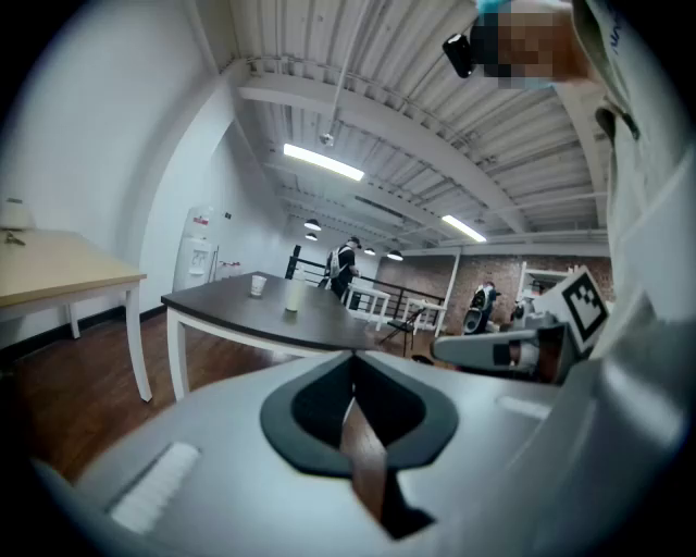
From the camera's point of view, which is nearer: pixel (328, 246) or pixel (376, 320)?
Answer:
Pixel (376, 320)
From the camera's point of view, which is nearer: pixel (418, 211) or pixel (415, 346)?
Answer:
Pixel (415, 346)
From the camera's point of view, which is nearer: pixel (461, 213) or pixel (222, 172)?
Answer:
Pixel (222, 172)
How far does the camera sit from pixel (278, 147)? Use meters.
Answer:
Approximately 2.5 m
